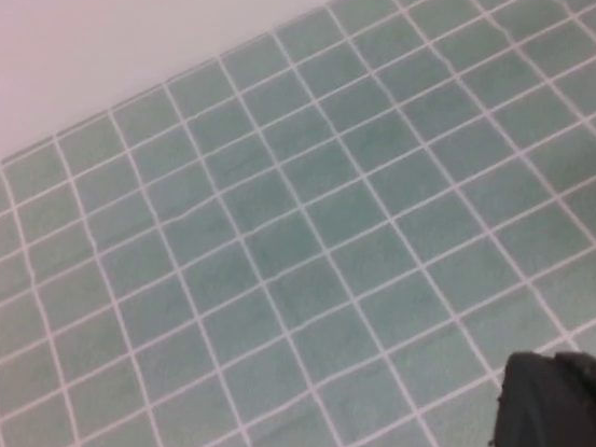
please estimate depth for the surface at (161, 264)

Roughly 41.7 centimetres from the viewpoint.

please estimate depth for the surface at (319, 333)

Roughly 36.8 centimetres from the viewpoint.

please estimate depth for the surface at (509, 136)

Roughly 40.3 centimetres from the viewpoint.

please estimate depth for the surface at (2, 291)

Roughly 43.4 centimetres from the viewpoint.

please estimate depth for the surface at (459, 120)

Roughly 41.8 centimetres from the viewpoint.

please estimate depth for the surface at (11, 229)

Roughly 45.7 centimetres from the viewpoint.

